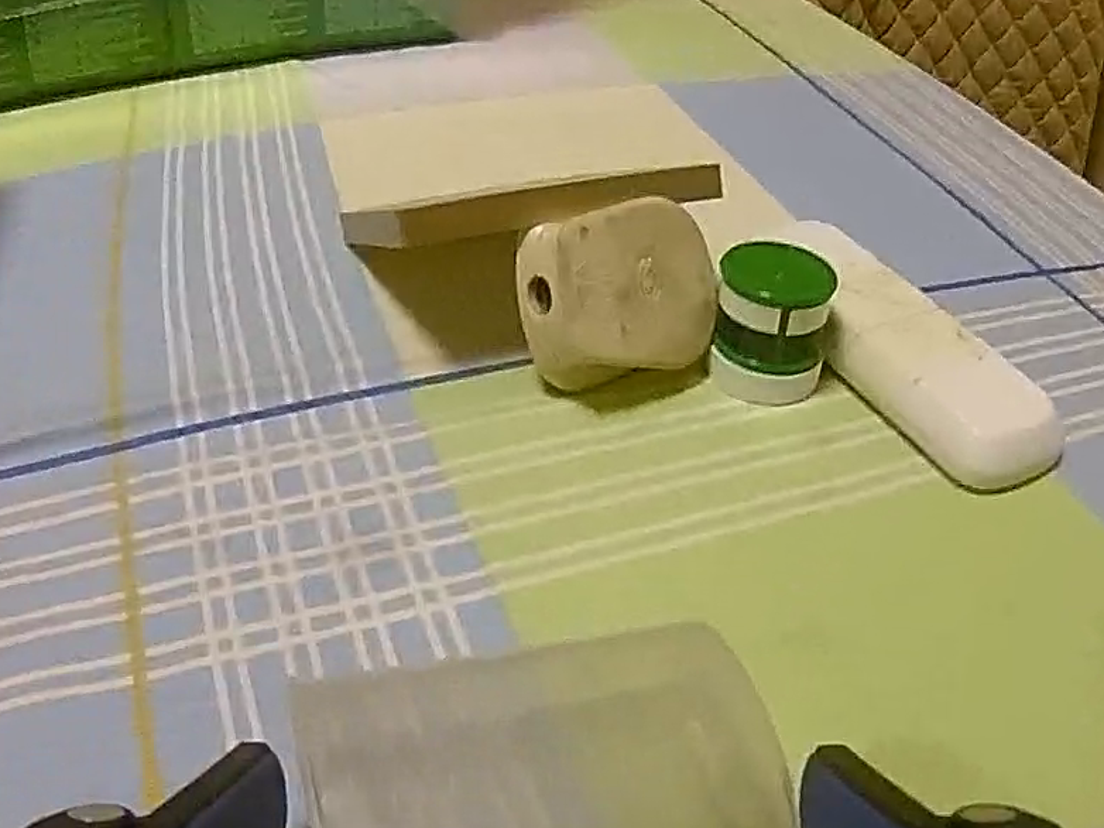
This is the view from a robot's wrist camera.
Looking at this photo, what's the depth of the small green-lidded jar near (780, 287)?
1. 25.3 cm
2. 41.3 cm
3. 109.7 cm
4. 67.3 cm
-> 1
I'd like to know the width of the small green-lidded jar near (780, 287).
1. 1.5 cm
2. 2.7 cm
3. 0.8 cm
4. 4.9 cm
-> 2
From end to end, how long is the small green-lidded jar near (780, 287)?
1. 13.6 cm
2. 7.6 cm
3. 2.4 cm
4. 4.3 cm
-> 4
